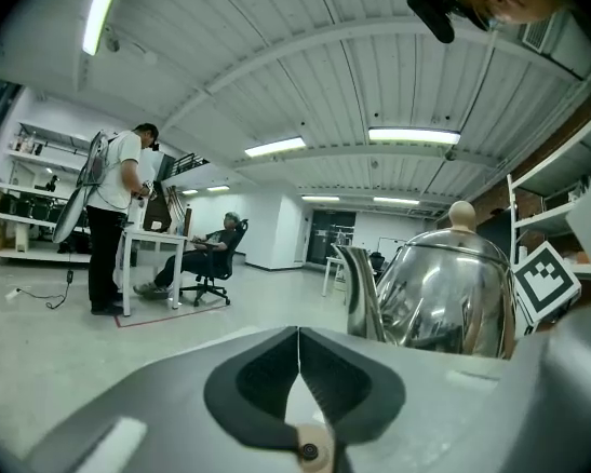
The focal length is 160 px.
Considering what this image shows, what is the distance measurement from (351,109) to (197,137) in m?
3.170

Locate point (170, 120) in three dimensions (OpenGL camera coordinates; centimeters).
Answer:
(-222.6, 211.4, -216.4)

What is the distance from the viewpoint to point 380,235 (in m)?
4.789

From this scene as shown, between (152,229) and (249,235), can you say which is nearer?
(152,229)

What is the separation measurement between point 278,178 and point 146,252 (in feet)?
12.960

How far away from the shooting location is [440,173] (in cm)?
264.7

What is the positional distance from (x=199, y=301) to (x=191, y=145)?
334.0cm

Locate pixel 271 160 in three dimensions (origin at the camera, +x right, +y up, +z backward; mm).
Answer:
(-506, 1637, -3322)

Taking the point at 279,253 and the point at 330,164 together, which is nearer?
the point at 330,164

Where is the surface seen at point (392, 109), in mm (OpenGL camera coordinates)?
(1295, 1732, -1706)

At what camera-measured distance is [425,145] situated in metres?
2.126

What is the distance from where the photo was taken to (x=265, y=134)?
2849mm

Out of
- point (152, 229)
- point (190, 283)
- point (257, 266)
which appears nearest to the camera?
point (152, 229)

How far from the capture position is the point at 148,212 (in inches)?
176.61

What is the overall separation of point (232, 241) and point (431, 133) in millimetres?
2795

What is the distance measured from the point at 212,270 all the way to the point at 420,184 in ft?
15.183

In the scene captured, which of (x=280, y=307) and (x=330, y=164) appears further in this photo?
(x=330, y=164)

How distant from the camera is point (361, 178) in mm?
3929

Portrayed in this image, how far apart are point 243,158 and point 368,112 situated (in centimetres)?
308.8

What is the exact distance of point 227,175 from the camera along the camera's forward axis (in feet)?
15.895

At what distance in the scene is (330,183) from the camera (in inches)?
180.86

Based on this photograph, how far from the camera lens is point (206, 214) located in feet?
18.915

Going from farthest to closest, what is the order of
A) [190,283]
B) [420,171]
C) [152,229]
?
[420,171] → [190,283] → [152,229]
